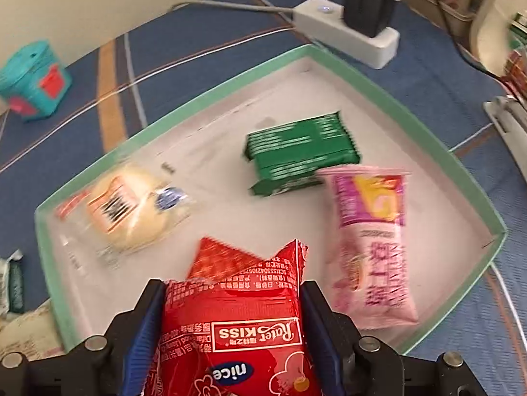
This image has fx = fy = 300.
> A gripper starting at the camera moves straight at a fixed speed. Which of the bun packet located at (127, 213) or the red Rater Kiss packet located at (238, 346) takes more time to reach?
the bun packet
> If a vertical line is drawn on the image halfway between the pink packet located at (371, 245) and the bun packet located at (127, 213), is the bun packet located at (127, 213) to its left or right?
left
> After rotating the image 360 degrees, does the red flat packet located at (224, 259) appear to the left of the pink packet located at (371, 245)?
yes
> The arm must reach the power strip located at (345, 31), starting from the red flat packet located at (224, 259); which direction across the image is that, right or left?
right
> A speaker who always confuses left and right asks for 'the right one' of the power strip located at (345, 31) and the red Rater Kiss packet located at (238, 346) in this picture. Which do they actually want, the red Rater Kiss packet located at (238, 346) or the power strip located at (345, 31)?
the red Rater Kiss packet
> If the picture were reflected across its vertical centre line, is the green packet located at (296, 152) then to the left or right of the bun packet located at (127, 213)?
left
